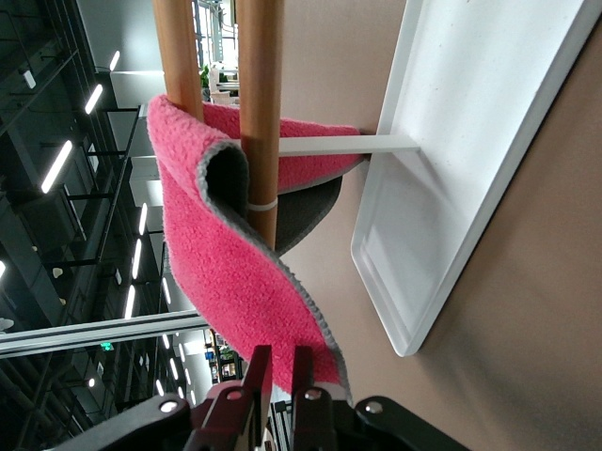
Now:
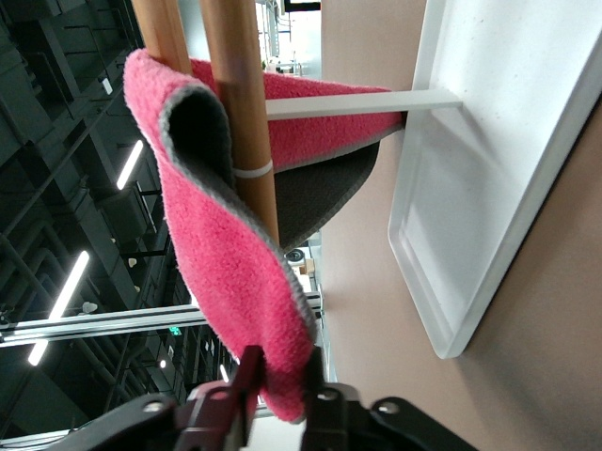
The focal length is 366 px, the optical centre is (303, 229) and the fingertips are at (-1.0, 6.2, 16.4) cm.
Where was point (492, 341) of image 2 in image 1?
[443, 340]
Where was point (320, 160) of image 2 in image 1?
[299, 188]
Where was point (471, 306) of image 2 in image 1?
[427, 313]
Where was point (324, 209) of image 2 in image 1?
[299, 230]
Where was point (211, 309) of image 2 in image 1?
[217, 319]
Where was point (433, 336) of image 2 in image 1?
[393, 338]
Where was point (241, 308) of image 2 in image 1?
[247, 317]
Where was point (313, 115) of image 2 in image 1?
[299, 154]
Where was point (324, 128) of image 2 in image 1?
[305, 162]
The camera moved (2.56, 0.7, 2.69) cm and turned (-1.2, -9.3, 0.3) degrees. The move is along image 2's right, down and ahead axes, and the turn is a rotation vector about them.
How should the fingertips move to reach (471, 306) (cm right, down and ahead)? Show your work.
Match in image 1: (427, 313)
Lens distortion: small
Without the rotation = (427, 313) rotated by (1.2, 9.3, -0.3) degrees = (497, 310)
Parallax in x = 497 - 471 = 26 px
Pixels from centre = 497 - 303 = 194 px
Depth = (focal length * move right - pixels from centre * move ahead) / parallax = (366 * 2.56 - 194 * 2.69) / 26 = (936.96 - 521.86) / 26 = 415.1 / 26 = 16.0 cm
Right of the camera = (x - centre x) * depth / focal length = (471 - 303) * 16.0 / 366 = 7.3 cm
Down from the camera = (y - centre y) * depth / focal length = (306 - 229) * 16.0 / 366 = 3.4 cm
Offset = (right, down, depth) - fingertips = (7.3, 3.4, 16.0) - (-1.0, 6.2, 16.4) = (8.3, -2.8, -0.4) cm
Would the fingertips close on that exact spot? no
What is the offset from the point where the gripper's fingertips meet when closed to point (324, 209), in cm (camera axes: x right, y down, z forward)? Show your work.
Match in image 1: (299, 230)
Lens distortion: small
Without the rotation = (299, 230) rotated by (1.2, 9.3, -0.3) degrees = (359, 222)
Parallax in x = 359 - 324 = 35 px
Pixels from centre = 359 - 303 = 56 px
Depth = (focal length * move right - pixels from centre * move ahead) / parallax = (366 * 2.56 - 56 * 2.69) / 35 = (936.96 - 150.64) / 35 = 786.32 / 35 = 22.5 cm
Right of the camera = (x - centre x) * depth / focal length = (324 - 303) * 22.5 / 366 = 1.3 cm
Down from the camera = (y - centre y) * depth / focal length = (209 - 229) * 22.5 / 366 = -1.2 cm
Offset = (right, down, depth) - fingertips = (1.3, -1.2, 22.5) - (-1.0, 6.2, 16.4) = (2.3, -7.4, 6.1) cm
Would the fingertips close on that exact spot? no
